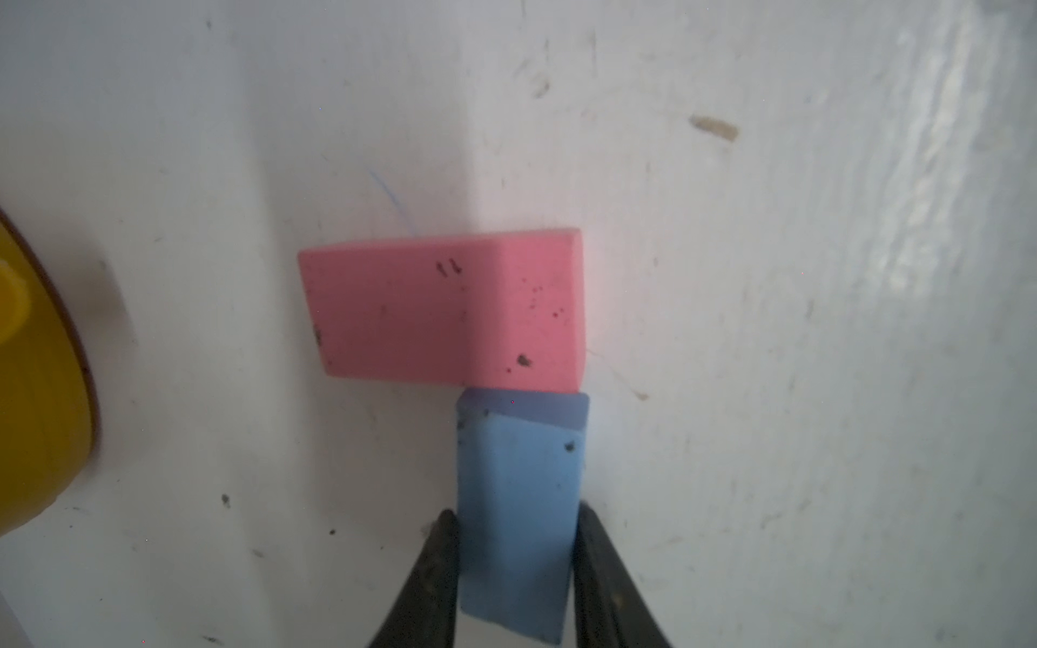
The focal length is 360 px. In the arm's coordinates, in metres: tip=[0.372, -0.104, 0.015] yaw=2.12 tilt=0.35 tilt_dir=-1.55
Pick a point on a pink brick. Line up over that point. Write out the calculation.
Pink brick: at (444, 309)
Going straight down, the gripper lands at: (516, 522)
Offset right in the image ≈ -0.011 m
Offset up in the image ≈ 0.056 m
Image right, in the arm's axes = (cos(yaw), sin(yaw)) = (cos(2.12), sin(2.12)) = (-0.522, 0.853)
Image up, in the arm's axes = (-sin(yaw), cos(yaw)) = (-0.853, -0.522)
Move = offset right × image right + offset up × image up = -0.011 × (-0.522, 0.853) + 0.056 × (-0.853, -0.522) = (-0.042, -0.039) m
Goal = tip + move = (0.372, -0.104) + (-0.042, -0.039) = (0.330, -0.143) m
Length of the move = √((-0.042)² + (-0.039)²) = 0.057 m
Lined up before the move (within 0.02 m)? 0.057 ≥ 0.02, so no
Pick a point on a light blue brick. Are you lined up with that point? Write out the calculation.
Light blue brick: at (519, 460)
Going straight down, the gripper lands at: (516, 522)
Offset right in the image ≈ 0.005 m
Offset up in the image ≈ 0.027 m
Image right, in the arm's axes = (cos(yaw), sin(yaw)) = (cos(2.12), sin(2.12)) = (-0.522, 0.853)
Image up, in the arm's axes = (-sin(yaw), cos(yaw)) = (-0.853, -0.522)
Move = offset right × image right + offset up × image up = 0.005 × (-0.522, 0.853) + 0.027 × (-0.853, -0.522) = (-0.026, -0.010) m
Goal = tip + move = (0.372, -0.104) + (-0.026, -0.010) = (0.346, -0.114) m
Length of the move = √((-0.026)² + (-0.010)²) = 0.028 m
Lined up (within 0.02 m)? 0.028 ≥ 0.02, so no
